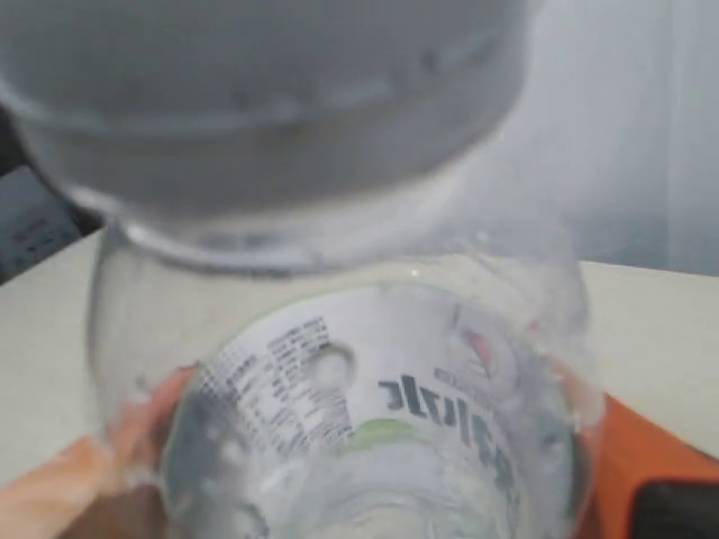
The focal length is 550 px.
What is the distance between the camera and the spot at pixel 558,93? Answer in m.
roughly 0.524 meters
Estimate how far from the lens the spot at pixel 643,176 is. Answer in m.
roughly 0.527 meters
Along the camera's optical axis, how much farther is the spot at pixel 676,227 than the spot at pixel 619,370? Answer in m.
roughly 0.074 meters
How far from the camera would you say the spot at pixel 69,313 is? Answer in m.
roughly 0.696 meters
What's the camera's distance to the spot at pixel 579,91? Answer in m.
roughly 0.514 meters
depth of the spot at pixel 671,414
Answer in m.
roughly 0.414 meters
